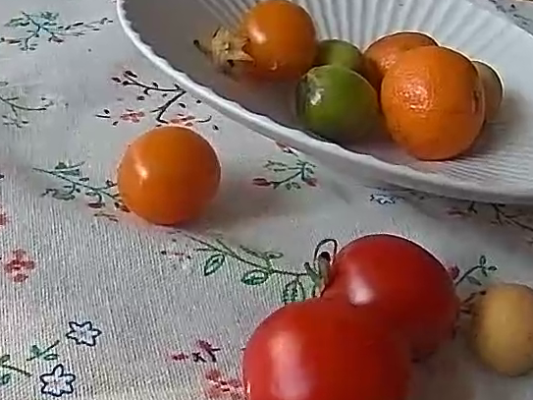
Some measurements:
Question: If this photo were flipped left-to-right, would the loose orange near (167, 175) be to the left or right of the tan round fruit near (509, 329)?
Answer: Right

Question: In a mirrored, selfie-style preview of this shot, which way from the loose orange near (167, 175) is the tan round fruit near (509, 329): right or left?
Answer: Left

